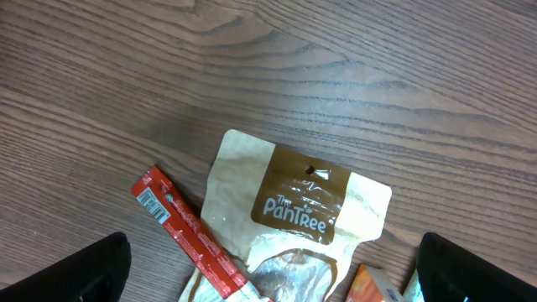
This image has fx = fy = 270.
* **left or right the brown-and-white Pantree pouch near <291, 210>:** right
* **measured depth of the brown-and-white Pantree pouch near <291, 210>:** 22.0 centimeters
